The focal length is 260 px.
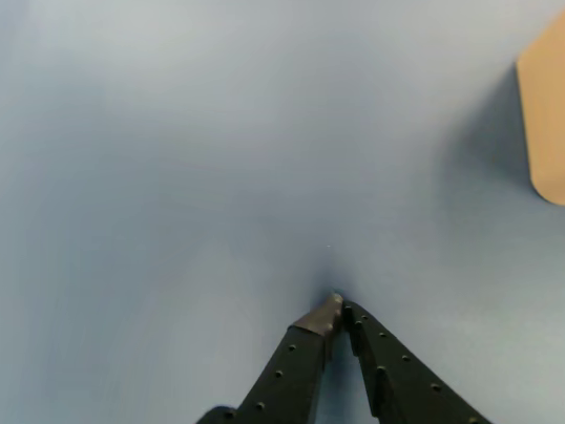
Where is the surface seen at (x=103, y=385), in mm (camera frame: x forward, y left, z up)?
(139, 96, -93)

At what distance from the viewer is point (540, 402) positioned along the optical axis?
10.7cm

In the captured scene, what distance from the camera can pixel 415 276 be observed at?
0.402 ft

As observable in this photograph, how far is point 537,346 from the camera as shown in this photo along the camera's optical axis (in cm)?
11.0

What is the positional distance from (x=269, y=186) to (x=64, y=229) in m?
0.13

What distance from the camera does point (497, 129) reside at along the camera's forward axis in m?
0.13

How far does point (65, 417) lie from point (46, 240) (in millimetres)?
99

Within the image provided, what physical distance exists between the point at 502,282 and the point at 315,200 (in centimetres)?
9.3

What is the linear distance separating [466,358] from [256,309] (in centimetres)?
9.8

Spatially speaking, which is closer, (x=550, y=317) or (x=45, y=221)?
(x=550, y=317)

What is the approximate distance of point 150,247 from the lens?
14.6 cm

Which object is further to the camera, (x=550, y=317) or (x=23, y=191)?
(x=23, y=191)

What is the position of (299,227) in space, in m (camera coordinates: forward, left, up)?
(0.135, -0.009, -0.008)

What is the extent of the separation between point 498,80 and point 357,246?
0.369ft

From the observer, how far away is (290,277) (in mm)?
132

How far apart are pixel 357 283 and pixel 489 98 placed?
4.59 inches

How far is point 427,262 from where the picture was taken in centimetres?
12.3

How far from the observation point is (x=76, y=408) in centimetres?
13.9

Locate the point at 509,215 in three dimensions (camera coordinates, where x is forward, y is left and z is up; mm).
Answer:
(120, -107, -2)

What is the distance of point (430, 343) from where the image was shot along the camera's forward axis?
0.384ft
